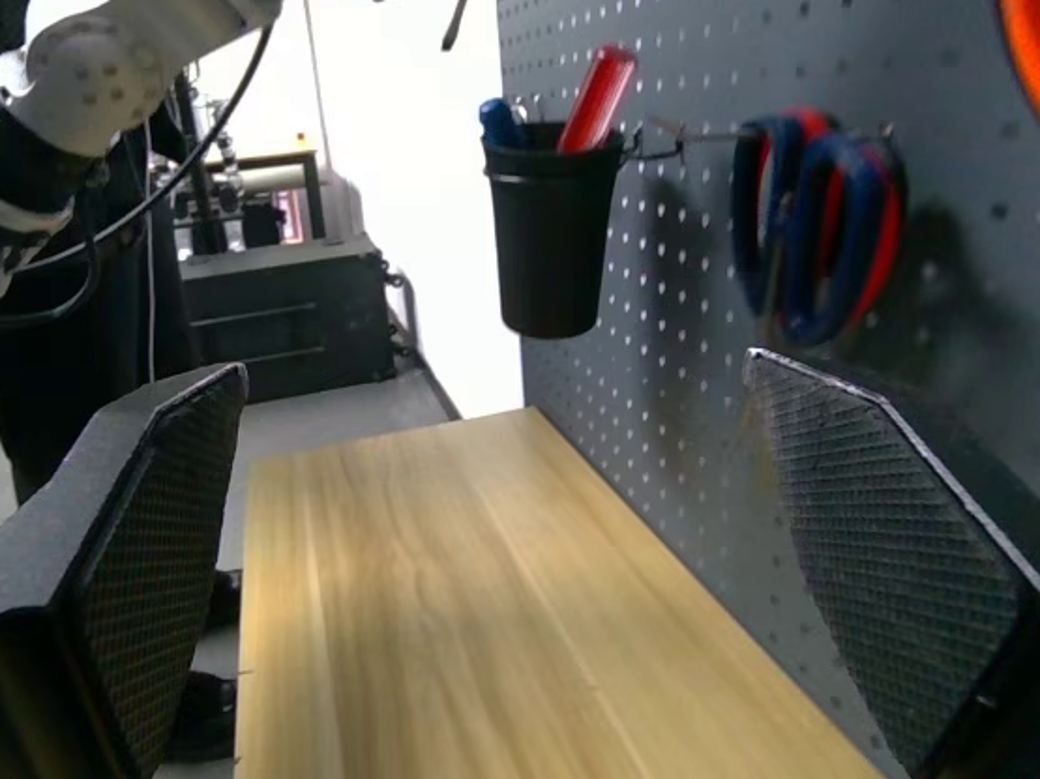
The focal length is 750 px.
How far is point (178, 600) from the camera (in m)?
0.076
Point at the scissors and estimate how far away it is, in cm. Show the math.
Location: (817, 238)
Endpoints: (809, 345), (824, 116)
Span in the image = sqrt((824 - 809)^2 + (345 - 116)^2) = 229 px
Actual span: about 9.0 cm
Depth = focal length * actual span / span in the image = 750 * 9.0 / 229 = 29.5 cm
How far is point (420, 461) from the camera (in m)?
0.672
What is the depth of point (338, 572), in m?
0.523
